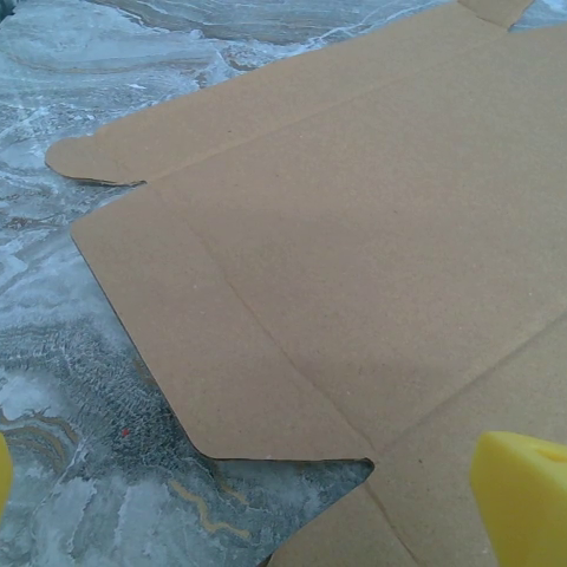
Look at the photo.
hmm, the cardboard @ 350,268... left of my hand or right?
Right

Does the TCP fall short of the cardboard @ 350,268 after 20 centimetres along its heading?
No

